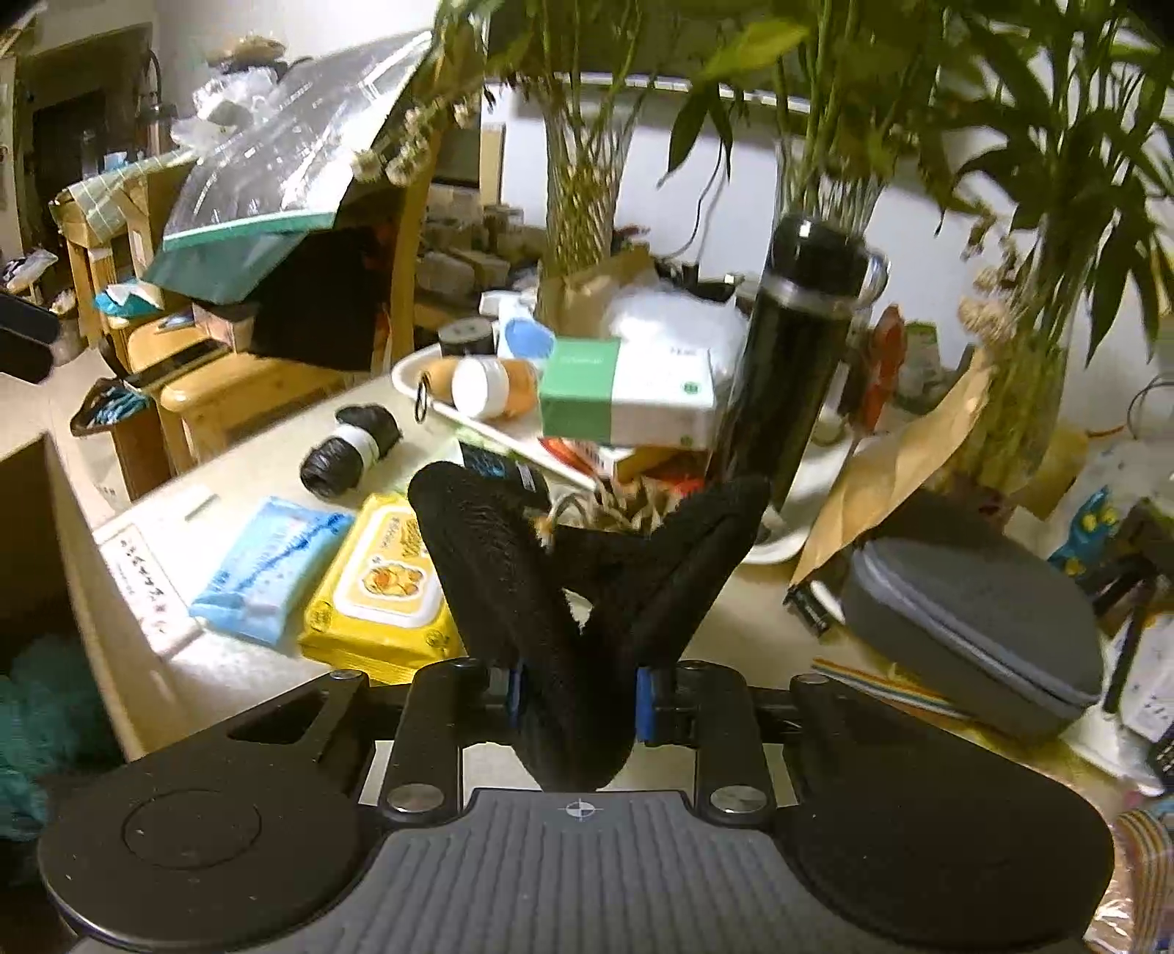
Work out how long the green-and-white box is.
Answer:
13.1 cm
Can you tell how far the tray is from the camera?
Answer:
50.0 cm
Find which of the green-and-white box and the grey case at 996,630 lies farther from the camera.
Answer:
the green-and-white box
